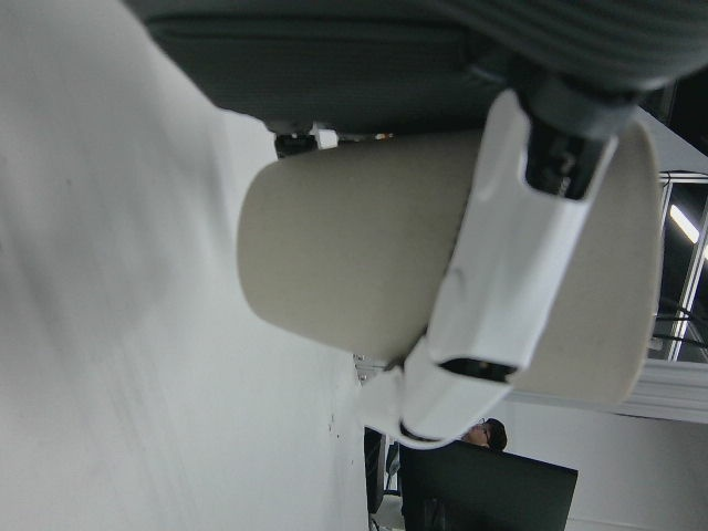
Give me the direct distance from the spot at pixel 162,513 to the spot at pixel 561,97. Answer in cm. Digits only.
27.8
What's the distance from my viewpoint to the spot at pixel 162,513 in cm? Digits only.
26.3
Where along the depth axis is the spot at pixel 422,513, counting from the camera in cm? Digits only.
110.4
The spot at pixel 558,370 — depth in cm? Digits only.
10.1
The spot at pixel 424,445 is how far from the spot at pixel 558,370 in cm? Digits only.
3.3
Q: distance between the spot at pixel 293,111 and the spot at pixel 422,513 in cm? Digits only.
117.0
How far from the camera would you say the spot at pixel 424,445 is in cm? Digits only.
11.1
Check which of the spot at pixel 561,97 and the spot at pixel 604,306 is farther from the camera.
spot at pixel 604,306
